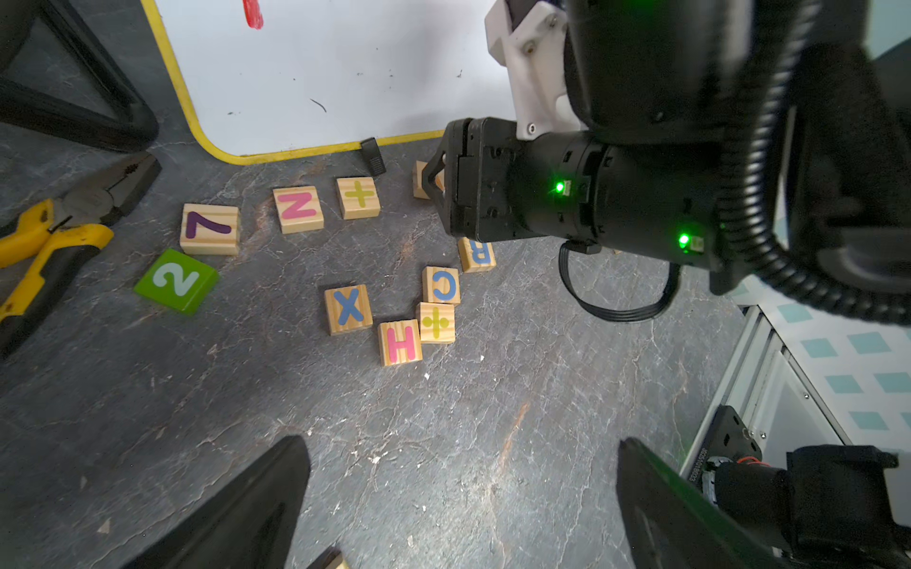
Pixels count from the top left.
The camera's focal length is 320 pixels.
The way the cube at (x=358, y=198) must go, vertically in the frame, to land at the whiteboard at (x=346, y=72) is up.
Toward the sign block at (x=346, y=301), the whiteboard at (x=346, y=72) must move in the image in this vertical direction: down.
